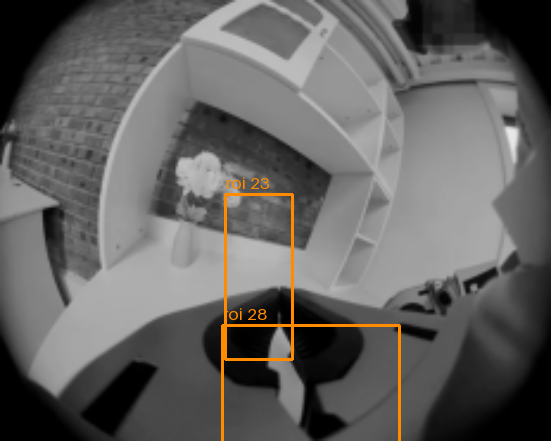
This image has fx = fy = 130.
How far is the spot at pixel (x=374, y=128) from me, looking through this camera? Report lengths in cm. From the viewpoint of this photo, the spot at pixel (x=374, y=128) is 43.0 cm away.
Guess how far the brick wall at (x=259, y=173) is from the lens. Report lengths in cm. The estimated depth of the brick wall at (x=259, y=173) from the camera is 54.9 cm.
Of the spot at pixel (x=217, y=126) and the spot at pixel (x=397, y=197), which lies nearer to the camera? Looking at the spot at pixel (x=217, y=126) and the spot at pixel (x=397, y=197), what sits nearer the lens is the spot at pixel (x=217, y=126).
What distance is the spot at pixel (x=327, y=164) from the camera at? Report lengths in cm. From the look of it, the spot at pixel (x=327, y=164) is 54.1 cm from the camera.
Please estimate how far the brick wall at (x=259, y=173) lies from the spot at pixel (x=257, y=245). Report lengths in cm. The brick wall at (x=259, y=173) and the spot at pixel (x=257, y=245) sit about 31.4 cm from each other.
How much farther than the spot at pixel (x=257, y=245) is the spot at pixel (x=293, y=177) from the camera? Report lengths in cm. The range offset of the spot at pixel (x=293, y=177) beyond the spot at pixel (x=257, y=245) is 8.2 cm.
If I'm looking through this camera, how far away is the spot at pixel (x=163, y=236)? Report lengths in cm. The distance between the lens and the spot at pixel (x=163, y=236) is 36.8 cm.
